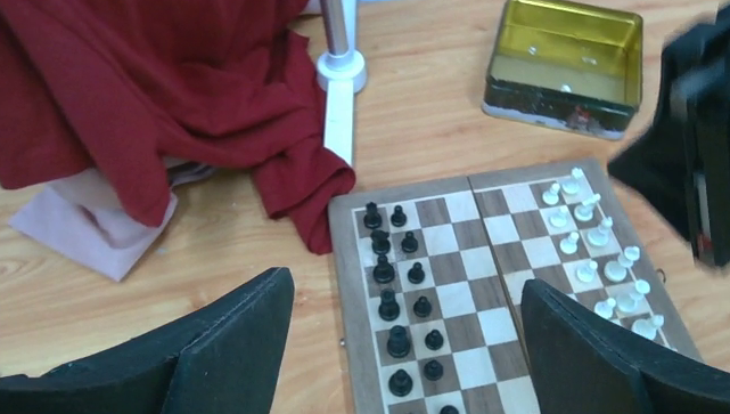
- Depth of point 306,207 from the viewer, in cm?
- Measured from the camera, point 306,207 is 48.2cm away.
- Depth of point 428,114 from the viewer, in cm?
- Measured from the camera, point 428,114 is 58.4cm away.
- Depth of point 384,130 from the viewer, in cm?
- Measured from the camera, point 384,130 is 57.4cm away.
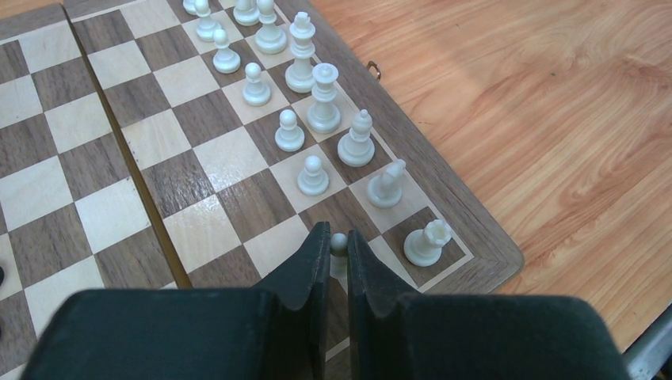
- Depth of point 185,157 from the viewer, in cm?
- Measured from the camera, point 185,157 is 17.9cm away.
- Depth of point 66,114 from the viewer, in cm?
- Measured from the camera, point 66,114 is 18.5cm away.
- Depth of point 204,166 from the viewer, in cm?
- Measured from the camera, point 204,166 is 17.8cm away.
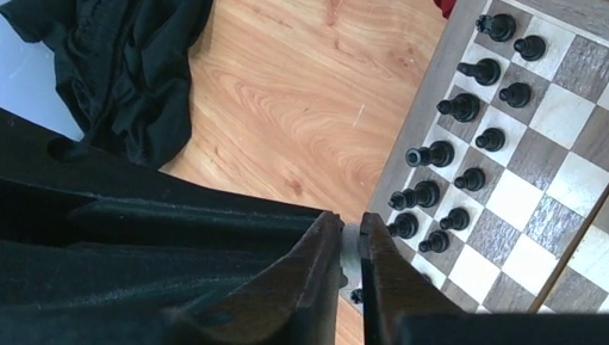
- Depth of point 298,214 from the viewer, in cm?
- Measured from the camera, point 298,214 is 15.4cm away.
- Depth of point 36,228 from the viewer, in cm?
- Measured from the camera, point 36,228 is 14.6cm away.
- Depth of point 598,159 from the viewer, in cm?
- Measured from the camera, point 598,159 is 27.5cm away.
